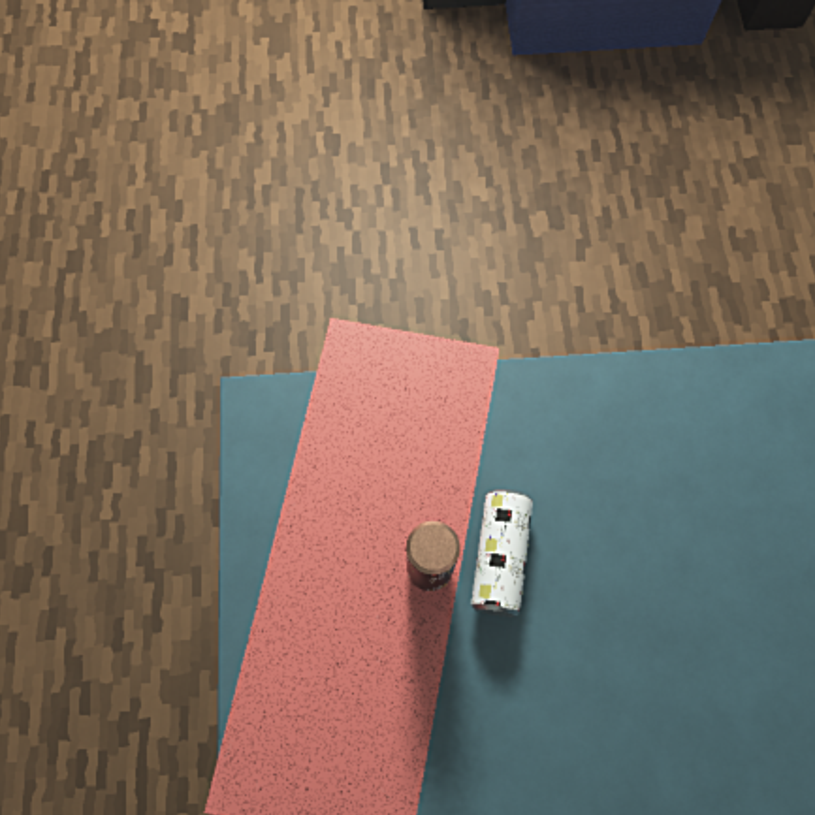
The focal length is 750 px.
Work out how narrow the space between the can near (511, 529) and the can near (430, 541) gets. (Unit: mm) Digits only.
24
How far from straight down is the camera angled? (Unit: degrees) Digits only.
21
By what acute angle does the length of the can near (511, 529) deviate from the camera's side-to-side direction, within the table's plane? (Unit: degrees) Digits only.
81
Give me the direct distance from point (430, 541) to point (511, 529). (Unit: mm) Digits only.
125
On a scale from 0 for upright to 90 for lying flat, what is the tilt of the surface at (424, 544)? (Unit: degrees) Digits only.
90
